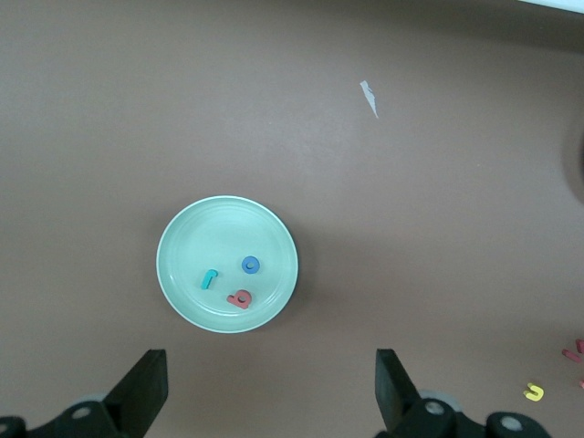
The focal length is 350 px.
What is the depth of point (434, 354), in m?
0.541
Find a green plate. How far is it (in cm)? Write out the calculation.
Position in the image: (220, 230)
Endpoints: (157, 264), (297, 264)
Size in pixels = 297 - 157 = 140 px
Real size ≈ 19.6 cm
Depth = focal length * real size / size in pixels = 350 * 19.6 / 140 = 49.0 cm
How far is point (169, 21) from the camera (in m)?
0.472
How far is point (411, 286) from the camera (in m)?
0.526
